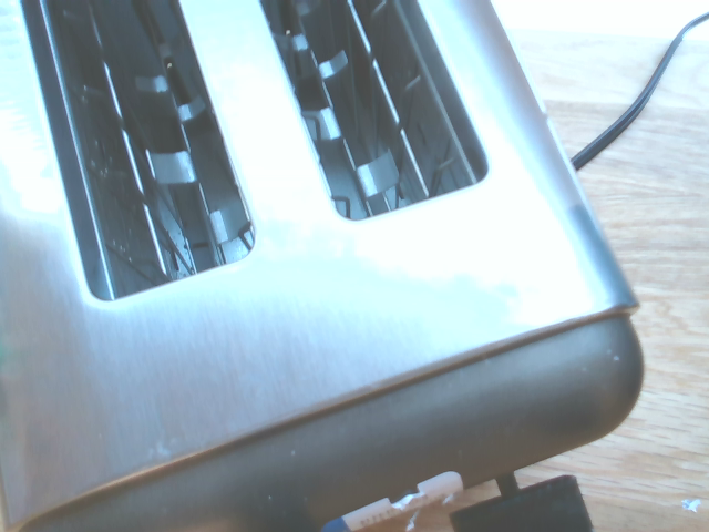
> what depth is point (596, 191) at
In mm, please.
Approx. 349 millimetres
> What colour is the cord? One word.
Black
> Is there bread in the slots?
No, the visible slots have no bread in them.
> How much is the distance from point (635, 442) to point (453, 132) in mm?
Approx. 207 millimetres
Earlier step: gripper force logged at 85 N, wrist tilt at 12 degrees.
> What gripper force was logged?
85 N
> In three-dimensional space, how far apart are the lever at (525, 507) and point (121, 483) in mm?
Approx. 107 millimetres
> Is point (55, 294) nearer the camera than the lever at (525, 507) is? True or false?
True
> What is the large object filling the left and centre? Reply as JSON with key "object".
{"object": "toaster"}
